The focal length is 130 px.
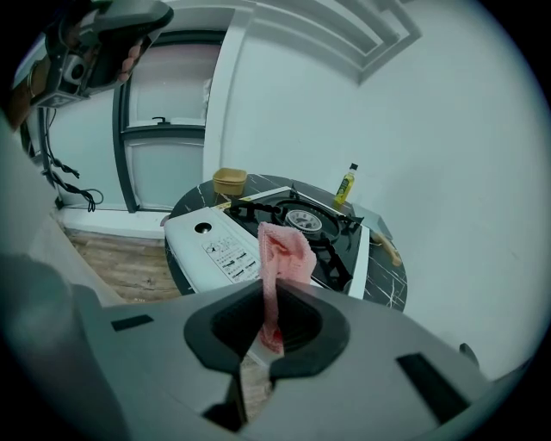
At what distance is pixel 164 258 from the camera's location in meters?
0.87

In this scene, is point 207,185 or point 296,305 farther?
point 207,185

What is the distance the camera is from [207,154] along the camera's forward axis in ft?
2.52

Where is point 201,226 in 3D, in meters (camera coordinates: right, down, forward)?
(-0.102, 0.012, 0.170)

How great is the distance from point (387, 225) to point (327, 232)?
0.72 metres

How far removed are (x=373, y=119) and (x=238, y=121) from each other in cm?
94.0

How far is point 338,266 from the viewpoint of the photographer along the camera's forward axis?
0.499 ft

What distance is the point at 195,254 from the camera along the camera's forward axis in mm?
132

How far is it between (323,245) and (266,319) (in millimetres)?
133

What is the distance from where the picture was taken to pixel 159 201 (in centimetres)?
114.4

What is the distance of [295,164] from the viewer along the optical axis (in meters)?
1.00

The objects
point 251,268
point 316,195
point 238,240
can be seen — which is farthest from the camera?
point 316,195

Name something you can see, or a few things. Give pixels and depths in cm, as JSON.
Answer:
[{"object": "pink cloth", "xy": [281, 253], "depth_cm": 10.6}]

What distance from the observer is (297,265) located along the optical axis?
0.10 m

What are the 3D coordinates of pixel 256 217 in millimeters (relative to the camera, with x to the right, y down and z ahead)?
(-29, -1, 217)

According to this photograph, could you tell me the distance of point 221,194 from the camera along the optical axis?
44.2 centimetres

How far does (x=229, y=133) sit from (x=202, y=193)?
59.8 cm

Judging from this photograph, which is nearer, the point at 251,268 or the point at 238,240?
the point at 251,268
